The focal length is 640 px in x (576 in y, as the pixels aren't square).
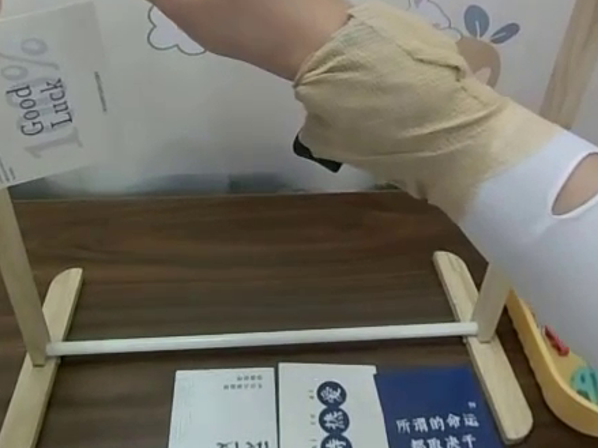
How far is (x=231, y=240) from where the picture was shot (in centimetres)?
76.7

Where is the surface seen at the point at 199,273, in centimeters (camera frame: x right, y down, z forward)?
(-11.2, 6.0, 72.6)

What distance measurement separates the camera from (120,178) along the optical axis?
2.795 feet

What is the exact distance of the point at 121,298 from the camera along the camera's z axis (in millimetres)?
693

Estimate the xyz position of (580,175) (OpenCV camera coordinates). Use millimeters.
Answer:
(114, -22, 261)

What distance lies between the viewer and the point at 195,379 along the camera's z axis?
0.627m

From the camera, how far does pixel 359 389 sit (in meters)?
0.621

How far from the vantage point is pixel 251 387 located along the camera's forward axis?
62.2 cm

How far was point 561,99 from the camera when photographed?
42.8cm

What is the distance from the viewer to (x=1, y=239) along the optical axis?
0.490 metres

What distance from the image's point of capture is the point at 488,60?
0.706 m

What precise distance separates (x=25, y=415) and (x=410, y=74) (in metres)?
0.504

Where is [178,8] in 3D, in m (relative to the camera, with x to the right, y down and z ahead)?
(-0.055, -0.108, 0.272)
